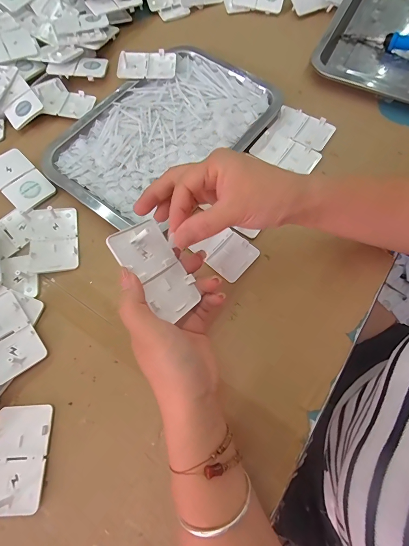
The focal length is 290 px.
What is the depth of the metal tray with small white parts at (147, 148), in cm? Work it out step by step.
Endpoints: (73, 197), (246, 72)
True size ≈ 29.6 cm
Apparent size = sqrt((246 - 73)^2 + (197 - 72)^2) = 213 px
Depth = focal length * true size / apparent size = 290 * 29.6 / 213 = 40.3 cm
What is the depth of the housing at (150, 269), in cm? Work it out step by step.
Endpoints: (126, 228), (184, 315)
True size ≈ 8.8 cm
Apparent size = sqrt((184 - 126)^2 + (315 - 228)^2) = 105 px
Depth = focal length * true size / apparent size = 290 * 8.8 / 105 = 24.3 cm
